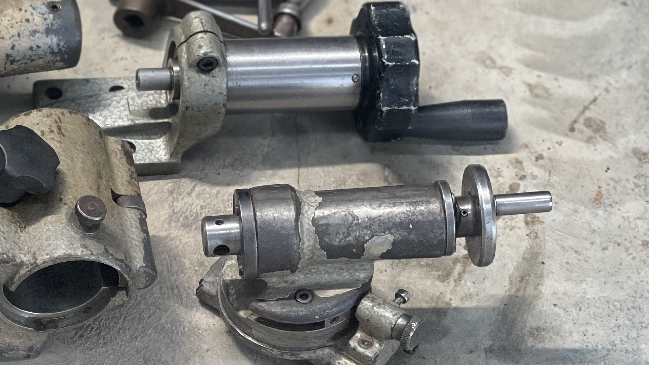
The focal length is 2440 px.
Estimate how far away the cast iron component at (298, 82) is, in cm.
128.6
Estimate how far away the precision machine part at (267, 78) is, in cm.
128.6
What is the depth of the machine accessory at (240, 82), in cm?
128.6
